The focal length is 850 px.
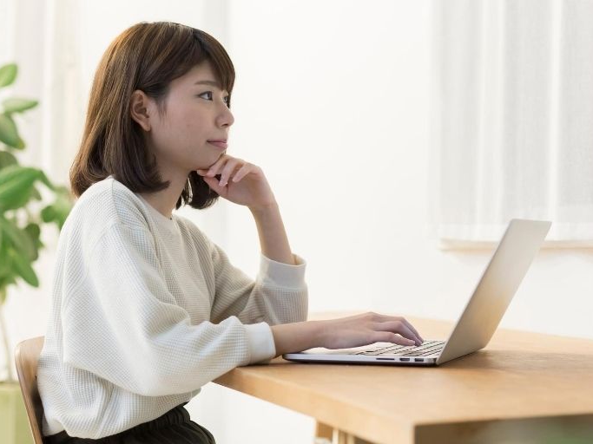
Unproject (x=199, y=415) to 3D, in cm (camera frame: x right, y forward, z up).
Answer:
(-39, 344, -78)

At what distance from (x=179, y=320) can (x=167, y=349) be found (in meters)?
0.07

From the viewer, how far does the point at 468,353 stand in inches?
47.3

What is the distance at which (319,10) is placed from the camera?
279 cm

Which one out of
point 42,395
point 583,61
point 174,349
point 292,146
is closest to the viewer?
point 174,349

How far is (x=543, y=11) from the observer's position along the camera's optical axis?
1.73 metres

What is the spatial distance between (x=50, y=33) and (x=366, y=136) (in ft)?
4.31

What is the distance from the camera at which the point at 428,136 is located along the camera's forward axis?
6.97 ft

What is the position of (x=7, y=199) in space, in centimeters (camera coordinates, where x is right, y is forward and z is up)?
(-85, 252, 7)

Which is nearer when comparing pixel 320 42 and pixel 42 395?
pixel 42 395

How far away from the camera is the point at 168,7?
3.33 m

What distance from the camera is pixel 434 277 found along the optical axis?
2.12m

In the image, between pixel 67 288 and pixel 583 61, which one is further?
pixel 583 61

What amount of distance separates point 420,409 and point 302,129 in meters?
2.22

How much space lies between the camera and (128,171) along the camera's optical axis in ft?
4.40

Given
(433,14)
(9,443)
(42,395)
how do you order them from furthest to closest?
(9,443), (433,14), (42,395)

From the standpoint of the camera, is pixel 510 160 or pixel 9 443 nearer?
pixel 510 160

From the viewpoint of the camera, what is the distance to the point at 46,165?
3086 mm

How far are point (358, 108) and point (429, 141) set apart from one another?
1.62 feet

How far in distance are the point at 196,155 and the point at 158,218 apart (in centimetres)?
12

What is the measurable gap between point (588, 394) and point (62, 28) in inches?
106

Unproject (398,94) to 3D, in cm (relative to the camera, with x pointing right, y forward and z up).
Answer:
(28, 231, 35)

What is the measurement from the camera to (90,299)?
1.15 meters
